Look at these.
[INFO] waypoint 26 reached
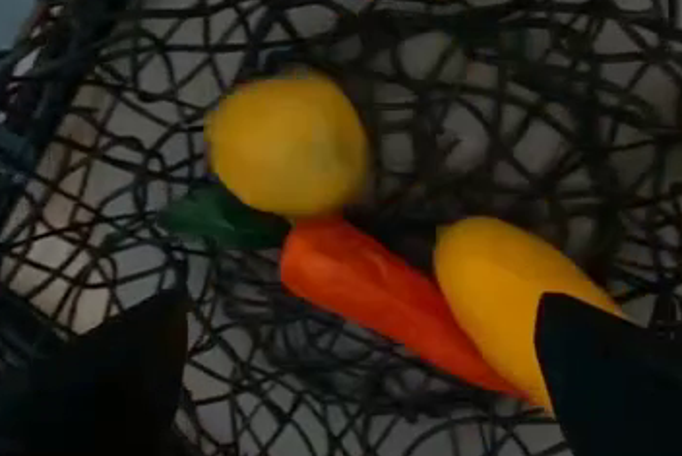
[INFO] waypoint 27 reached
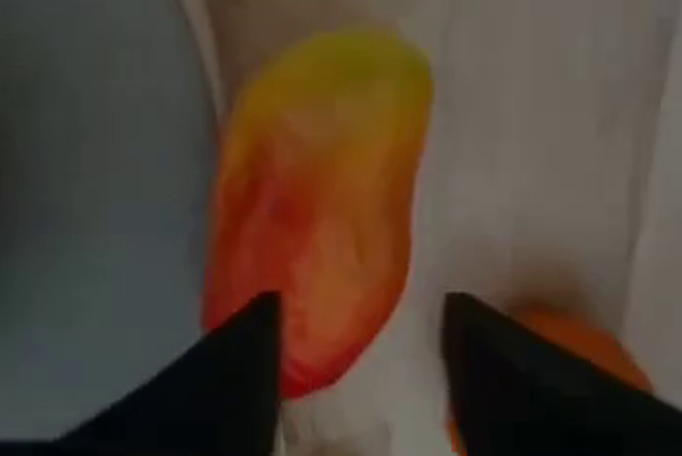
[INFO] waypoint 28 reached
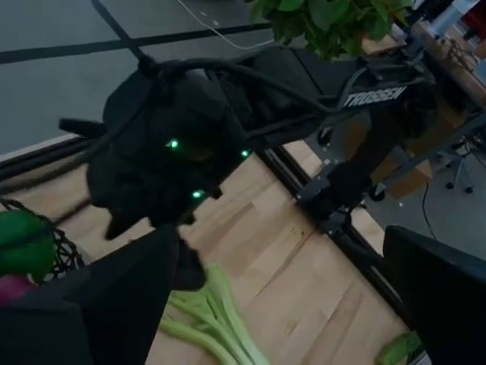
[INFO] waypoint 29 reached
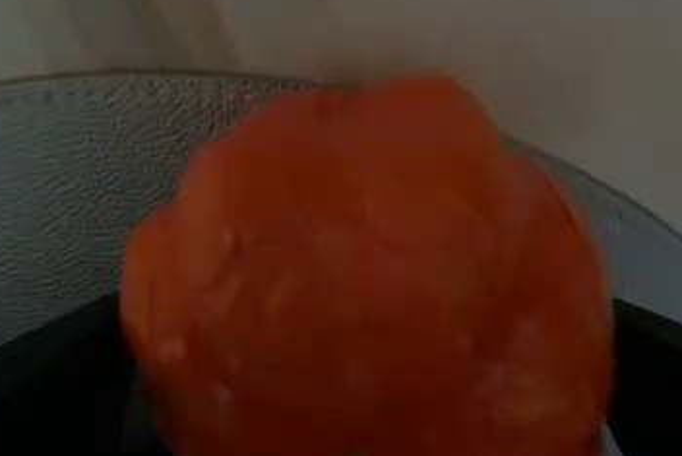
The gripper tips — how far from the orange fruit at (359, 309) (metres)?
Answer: 0.034
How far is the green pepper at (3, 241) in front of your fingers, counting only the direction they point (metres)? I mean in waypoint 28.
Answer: 0.188
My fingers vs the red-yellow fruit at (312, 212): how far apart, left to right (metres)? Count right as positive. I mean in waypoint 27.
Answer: -0.011
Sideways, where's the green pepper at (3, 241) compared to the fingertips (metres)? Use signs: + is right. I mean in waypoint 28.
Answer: -0.263
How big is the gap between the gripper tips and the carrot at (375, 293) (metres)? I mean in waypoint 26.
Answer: 0.170
